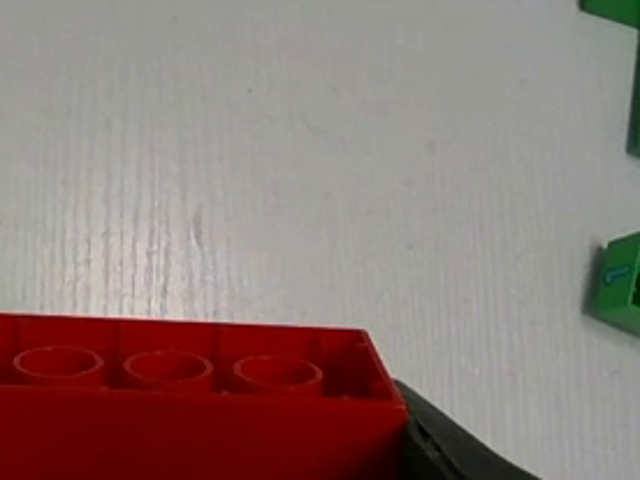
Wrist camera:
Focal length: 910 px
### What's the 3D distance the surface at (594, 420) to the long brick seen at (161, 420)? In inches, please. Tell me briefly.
Somewhere around 11.1 in.

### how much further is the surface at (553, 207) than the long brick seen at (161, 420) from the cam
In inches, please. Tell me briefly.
That's about 10.4 in.

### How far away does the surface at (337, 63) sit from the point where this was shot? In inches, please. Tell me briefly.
About 13.9 in from the camera.

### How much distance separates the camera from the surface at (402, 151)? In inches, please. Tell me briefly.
14.0 in from the camera.

